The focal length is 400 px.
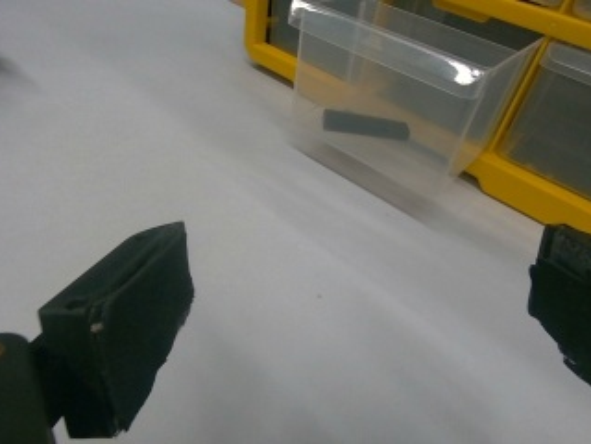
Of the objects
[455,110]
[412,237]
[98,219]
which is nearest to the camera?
[455,110]

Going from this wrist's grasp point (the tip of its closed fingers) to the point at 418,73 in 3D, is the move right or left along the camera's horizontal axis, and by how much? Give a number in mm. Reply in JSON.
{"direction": "right", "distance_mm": 44}

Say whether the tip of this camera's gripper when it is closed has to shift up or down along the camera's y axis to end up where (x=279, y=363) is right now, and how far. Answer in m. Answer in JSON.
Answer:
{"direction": "down", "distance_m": 0.053}

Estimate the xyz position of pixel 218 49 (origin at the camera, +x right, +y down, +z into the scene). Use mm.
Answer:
(-81, -184, 431)

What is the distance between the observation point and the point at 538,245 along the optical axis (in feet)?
0.84

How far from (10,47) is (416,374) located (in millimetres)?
420

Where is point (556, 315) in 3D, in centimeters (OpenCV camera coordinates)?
(5.3, 1.9, 7.9)

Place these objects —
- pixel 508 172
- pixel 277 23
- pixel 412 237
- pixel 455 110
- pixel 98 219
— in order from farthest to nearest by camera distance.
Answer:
pixel 277 23 → pixel 508 172 → pixel 412 237 → pixel 98 219 → pixel 455 110

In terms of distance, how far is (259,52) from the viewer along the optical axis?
1.275 feet

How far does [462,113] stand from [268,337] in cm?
14.4

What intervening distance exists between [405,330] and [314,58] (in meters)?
0.16

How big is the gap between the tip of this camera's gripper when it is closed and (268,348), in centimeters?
8.3

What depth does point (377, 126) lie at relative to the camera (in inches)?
9.20

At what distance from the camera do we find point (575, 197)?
0.26 metres

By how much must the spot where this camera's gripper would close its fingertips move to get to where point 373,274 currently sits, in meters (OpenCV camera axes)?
(0.027, 0.022, 0.102)

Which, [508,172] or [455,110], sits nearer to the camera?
[455,110]

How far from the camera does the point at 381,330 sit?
0.614 feet

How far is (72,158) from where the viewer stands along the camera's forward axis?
257 millimetres

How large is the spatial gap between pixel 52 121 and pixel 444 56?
0.846ft

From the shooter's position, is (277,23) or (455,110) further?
(277,23)

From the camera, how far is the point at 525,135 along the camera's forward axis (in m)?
0.26

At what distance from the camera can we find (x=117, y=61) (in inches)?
14.72

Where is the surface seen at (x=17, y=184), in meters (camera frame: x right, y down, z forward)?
(-0.155, -0.021, 0.233)

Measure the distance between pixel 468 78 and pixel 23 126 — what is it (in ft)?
0.91

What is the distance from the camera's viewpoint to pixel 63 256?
199 millimetres

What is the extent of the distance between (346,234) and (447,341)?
8.2 cm
